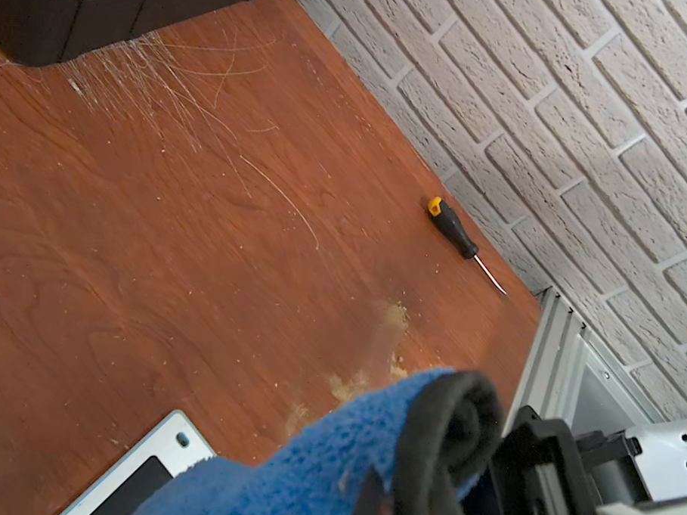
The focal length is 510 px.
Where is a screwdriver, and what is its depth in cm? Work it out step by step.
Position in the image: (442, 213)
Opposite edges: (431, 200), (507, 296)
Span in pixels = √((507 - 431)² + (296 - 200)²) = 122 px
Real span ≈ 16.1 cm
Distance = focal length · real span / span in pixels = 510 · 16.1 / 122 = 67.3 cm
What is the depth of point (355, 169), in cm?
60.2
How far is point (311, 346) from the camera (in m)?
0.449
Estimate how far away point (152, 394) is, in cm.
35.2
